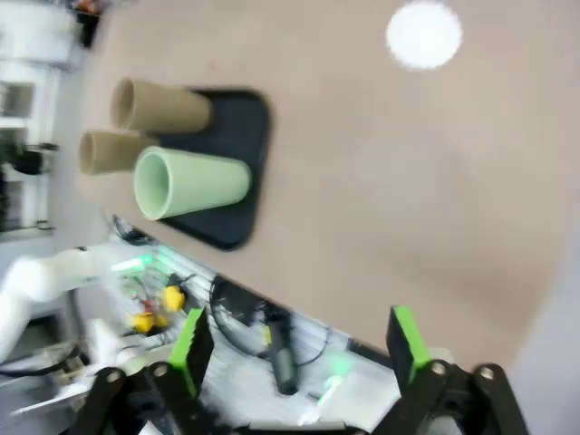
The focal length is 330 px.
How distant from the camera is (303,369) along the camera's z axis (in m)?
0.669

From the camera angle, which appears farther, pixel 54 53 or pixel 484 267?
pixel 54 53

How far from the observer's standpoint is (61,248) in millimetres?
3216

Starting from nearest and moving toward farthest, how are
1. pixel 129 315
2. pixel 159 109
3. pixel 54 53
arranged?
pixel 159 109
pixel 129 315
pixel 54 53

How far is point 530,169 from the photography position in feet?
0.974

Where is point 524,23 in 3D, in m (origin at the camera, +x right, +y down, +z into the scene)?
(0.278, -0.248, 0.262)

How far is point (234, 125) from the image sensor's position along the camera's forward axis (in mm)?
509

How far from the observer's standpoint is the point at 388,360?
0.567 m

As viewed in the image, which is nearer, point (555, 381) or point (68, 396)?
point (555, 381)

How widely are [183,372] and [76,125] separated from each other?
3583mm

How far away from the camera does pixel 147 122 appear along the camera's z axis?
17.02 inches

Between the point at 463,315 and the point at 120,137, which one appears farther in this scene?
the point at 120,137

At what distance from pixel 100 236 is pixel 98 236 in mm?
31

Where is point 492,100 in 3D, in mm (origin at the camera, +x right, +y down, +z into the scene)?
(232, -151, 309)

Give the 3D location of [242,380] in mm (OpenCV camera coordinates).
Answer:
(-125, 383, 780)

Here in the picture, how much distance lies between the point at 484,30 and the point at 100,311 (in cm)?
335.4

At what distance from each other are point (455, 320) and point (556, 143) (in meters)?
0.246

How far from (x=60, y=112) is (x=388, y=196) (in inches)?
161.71

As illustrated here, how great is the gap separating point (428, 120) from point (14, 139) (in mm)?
4278

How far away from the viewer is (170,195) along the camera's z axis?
1.208ft

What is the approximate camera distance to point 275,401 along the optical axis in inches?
28.85

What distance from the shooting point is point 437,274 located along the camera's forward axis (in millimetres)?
372

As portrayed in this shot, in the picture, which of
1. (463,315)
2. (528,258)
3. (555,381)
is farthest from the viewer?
(555,381)
